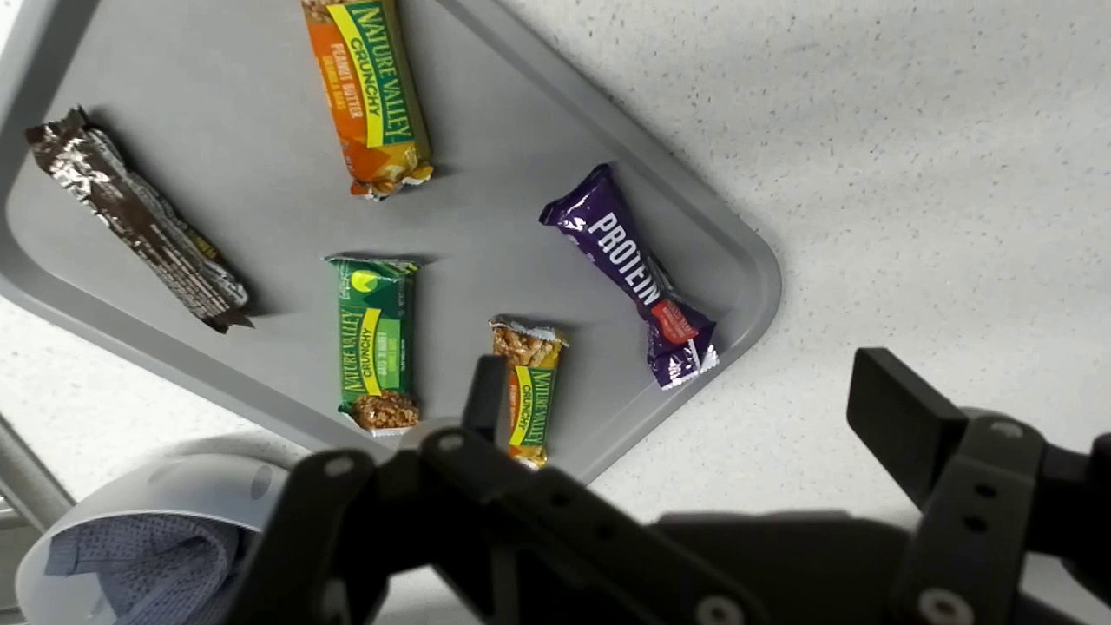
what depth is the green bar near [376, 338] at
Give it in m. 0.383 metres
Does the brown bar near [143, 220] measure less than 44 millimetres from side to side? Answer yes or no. yes
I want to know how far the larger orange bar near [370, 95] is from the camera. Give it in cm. 30.5 centimetres
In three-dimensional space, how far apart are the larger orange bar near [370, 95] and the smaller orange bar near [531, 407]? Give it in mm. 213 millimetres
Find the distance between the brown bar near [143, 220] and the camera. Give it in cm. 32.9 centimetres
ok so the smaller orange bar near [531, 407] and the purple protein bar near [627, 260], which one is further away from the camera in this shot the smaller orange bar
